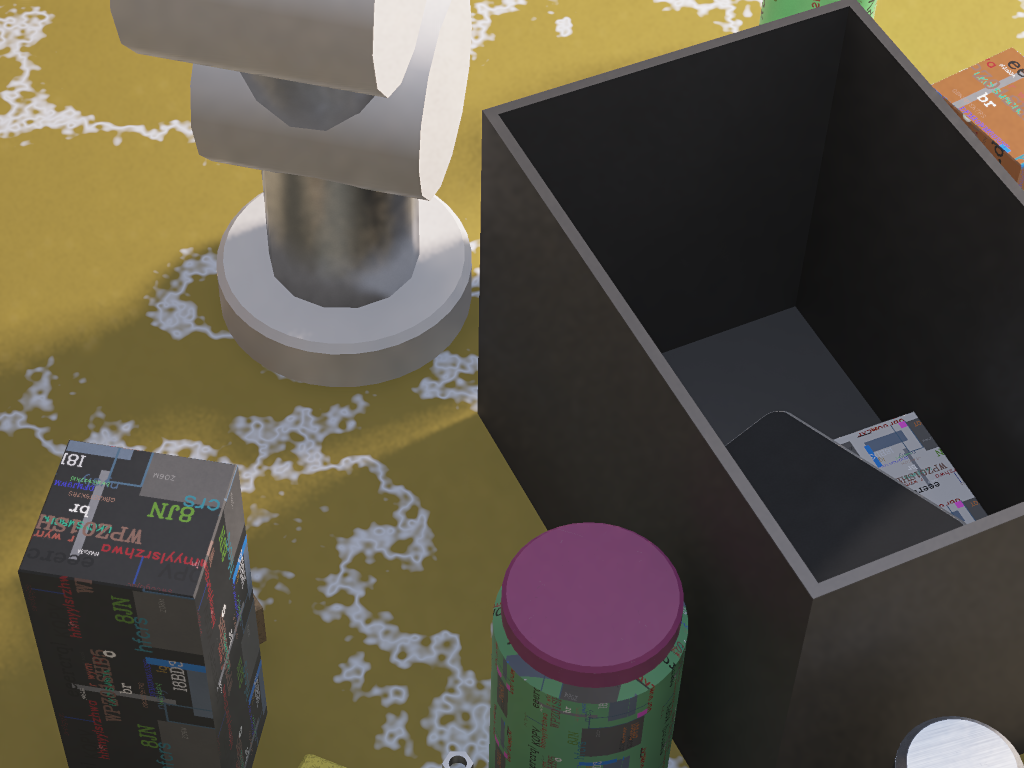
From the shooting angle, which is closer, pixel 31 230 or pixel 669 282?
pixel 669 282

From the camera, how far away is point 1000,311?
102.0 cm

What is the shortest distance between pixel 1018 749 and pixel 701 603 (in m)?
0.199

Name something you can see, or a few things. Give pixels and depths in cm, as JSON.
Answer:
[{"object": "box", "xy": [146, 611], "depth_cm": 86.9}]

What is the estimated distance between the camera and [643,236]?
1.116 meters

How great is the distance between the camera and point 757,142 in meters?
1.103

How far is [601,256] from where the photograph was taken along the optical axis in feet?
3.651

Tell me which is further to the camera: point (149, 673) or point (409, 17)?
point (409, 17)

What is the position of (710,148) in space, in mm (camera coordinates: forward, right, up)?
(1089, 99, 118)

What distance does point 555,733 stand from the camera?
924mm

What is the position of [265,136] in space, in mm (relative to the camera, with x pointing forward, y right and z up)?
(1067, -121, 121)

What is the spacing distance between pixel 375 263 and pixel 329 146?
0.106 m

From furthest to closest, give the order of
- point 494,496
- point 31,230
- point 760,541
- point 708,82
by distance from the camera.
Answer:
point 31,230, point 494,496, point 708,82, point 760,541

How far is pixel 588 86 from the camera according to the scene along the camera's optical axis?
3.334ft

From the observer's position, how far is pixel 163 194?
1.274 m

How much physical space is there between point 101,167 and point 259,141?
24.8 centimetres

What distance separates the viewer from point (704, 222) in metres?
1.131

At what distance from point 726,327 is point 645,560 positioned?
1.017ft
